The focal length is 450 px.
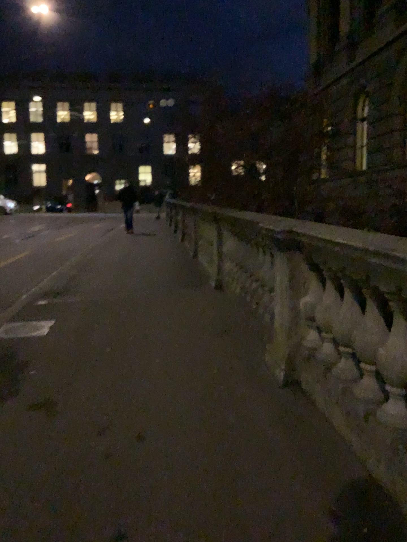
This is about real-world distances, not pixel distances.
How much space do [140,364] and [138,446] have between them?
1198mm

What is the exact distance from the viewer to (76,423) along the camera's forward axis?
2.65 meters

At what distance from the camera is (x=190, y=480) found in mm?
2066

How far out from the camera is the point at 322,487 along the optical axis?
197cm

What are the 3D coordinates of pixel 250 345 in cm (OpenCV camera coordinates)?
(40, 68, 384)

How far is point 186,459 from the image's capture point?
2.23m

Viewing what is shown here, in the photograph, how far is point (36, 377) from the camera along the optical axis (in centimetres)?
338

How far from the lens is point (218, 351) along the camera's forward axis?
12.3 ft

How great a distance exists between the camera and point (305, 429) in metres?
2.44

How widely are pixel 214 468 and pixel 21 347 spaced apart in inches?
101

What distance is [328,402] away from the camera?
98.0 inches

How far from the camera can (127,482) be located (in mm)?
2070

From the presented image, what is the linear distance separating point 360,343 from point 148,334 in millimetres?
2403

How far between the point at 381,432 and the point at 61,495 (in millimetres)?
1436

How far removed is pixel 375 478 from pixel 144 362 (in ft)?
6.68

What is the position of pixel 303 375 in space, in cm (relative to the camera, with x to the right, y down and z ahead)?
(65, 71, 293)

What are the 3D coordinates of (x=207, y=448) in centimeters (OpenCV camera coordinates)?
(3, 94, 231)
